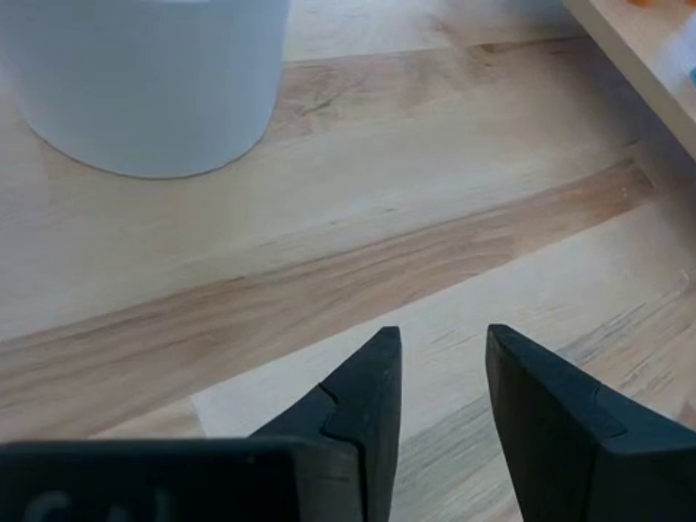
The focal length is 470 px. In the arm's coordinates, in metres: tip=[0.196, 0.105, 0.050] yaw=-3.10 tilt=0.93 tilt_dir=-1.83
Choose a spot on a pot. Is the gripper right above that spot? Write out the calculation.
Pot: pixel (135, 73)
Spot straight below the gripper: (367, 404)
Error right in the image ≈ -0.083 m
Error up in the image ≈ 0.070 m
Image right, in the arm's axes = (cos(yaw), sin(yaw)) = (cos(-3.10), sin(-3.10)) = (-0.999, -0.042)
Image up, in the arm's axes = (-sin(yaw), cos(yaw)) = (0.042, -0.999)
Move = error right · image right + error up · image up = -0.083 · (-0.999, -0.042) + 0.070 · (0.042, -0.999) = (0.086, -0.066) m
Goal = tip + move = (0.196, 0.105) + (0.086, -0.066) = (0.282, 0.039) m
Distance to move = √(0.086² + (-0.066)²) = 0.108 m
Lined up (within 0.02 m)? 0.108 ≥ 0.02, so no
